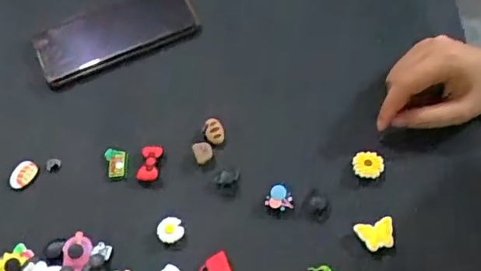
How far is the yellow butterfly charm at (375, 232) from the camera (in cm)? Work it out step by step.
Edges: (352, 229), (392, 219)
Actual span: about 3.2 cm
Apparent span = sqrt((392 - 352)^2 + (229 - 219)^2) = 41 px
Focal length: about 510 px
Depth = focal length * actual span / apparent span = 510 * 3.2 / 41 = 39.8 cm
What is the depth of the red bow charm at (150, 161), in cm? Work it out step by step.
Edges: (153, 145), (146, 182)
Actual span: about 3.3 cm
Apparent span = sqrt((153 - 146)^2 + (182 - 145)^2) = 38 px
Depth = focal length * actual span / apparent span = 510 * 3.3 / 38 = 44.3 cm
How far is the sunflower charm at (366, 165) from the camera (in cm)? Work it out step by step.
Edges: (351, 164), (384, 164)
Actual span: about 2.8 cm
Apparent span = 384 - 351 = 33 px
Depth = focal length * actual span / apparent span = 510 * 2.8 / 33 = 43.3 cm
